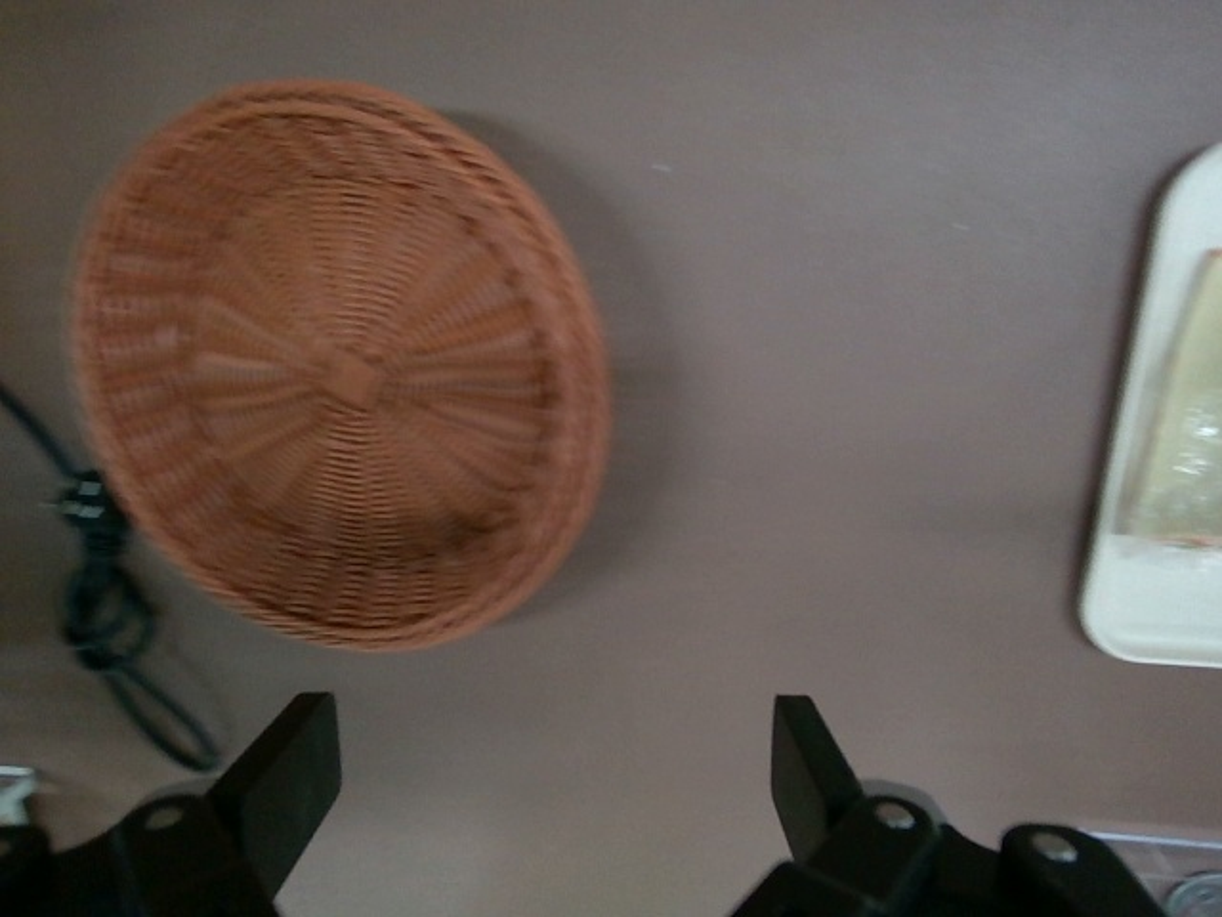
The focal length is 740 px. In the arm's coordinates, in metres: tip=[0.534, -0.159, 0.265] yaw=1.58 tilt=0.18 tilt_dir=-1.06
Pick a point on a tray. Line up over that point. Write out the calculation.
Tray: pixel (1148, 574)
Where the gripper would land: (663, 445)
Gap right in the picture ≈ 0.260 m
Gap up in the picture ≈ -0.065 m
Picture right, in the arm's axes = (cos(yaw), sin(yaw)) = (cos(1.58), sin(1.58)) = (-0.009, 1.000)
Picture up, in the arm's axes = (-sin(yaw), cos(yaw)) = (-1.000, -0.009)
Move = gap right × picture right + gap up × picture up = 0.260 × (-0.009, 1.000) + (-0.065) × (-1.000, -0.009) = (0.063, 0.261) m
Goal = tip + move = (0.534, -0.159) + (0.063, 0.261) = (0.597, 0.102) m
Distance to move = √(0.063² + 0.261²) = 0.268 m
Lined up before the move (within 0.02 m)? 0.268 ≥ 0.02, so no
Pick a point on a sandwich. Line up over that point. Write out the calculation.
Sandwich: pixel (1179, 430)
Where the gripper would land: (663, 445)
Gap right in the picture ≈ 0.260 m
Gap up in the picture ≈ 0.014 m
Picture right, in the arm's axes = (cos(yaw), sin(yaw)) = (cos(1.58), sin(1.58)) = (-0.009, 1.000)
Picture up, in the arm's axes = (-sin(yaw), cos(yaw)) = (-1.000, -0.009)
Move = gap right × picture right + gap up × picture up = 0.260 × (-0.009, 1.000) + 0.014 × (-1.000, -0.009) = (-0.016, 0.260) m
Goal = tip + move = (0.534, -0.159) + (-0.016, 0.260) = (0.518, 0.101) m
Distance to move = √((-0.016)² + 0.260²) = 0.260 m
Lined up before the move (within 0.02 m)? 0.260 ≥ 0.02, so no
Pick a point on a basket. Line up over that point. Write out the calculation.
Basket: pixel (335, 363)
Where the gripper would land: (663, 445)
Gap right in the picture ≈ -0.184 m
Gap up in the picture ≈ 0.047 m
Picture right, in the arm's axes = (cos(yaw), sin(yaw)) = (cos(1.58), sin(1.58)) = (-0.009, 1.000)
Picture up, in the arm's axes = (-sin(yaw), cos(yaw)) = (-1.000, -0.009)
Move = gap right × picture right + gap up × picture up = -0.184 × (-0.009, 1.000) + 0.047 × (-1.000, -0.009) = (-0.045, -0.184) m
Goal = tip + move = (0.534, -0.159) + (-0.045, -0.184) = (0.489, -0.343) m
Distance to move = √((-0.045)² + (-0.184)²) = 0.189 m
Lined up before the move (within 0.02 m)? 0.189 ≥ 0.02, so no
